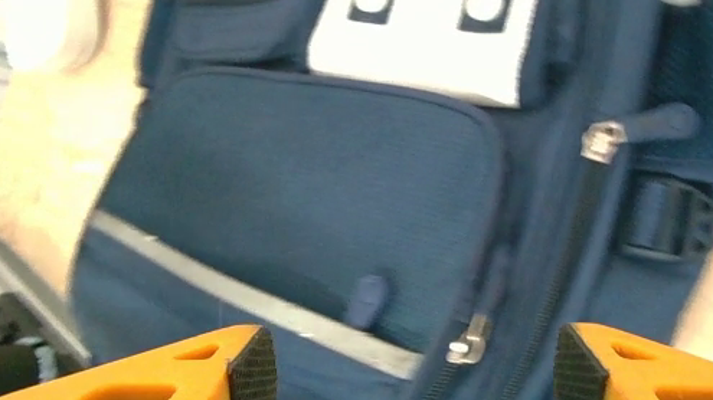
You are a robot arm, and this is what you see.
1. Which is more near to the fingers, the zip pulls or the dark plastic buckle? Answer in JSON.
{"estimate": "zip pulls"}
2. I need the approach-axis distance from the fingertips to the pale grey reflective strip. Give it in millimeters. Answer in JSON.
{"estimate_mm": 122}
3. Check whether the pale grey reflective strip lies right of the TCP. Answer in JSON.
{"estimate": false}
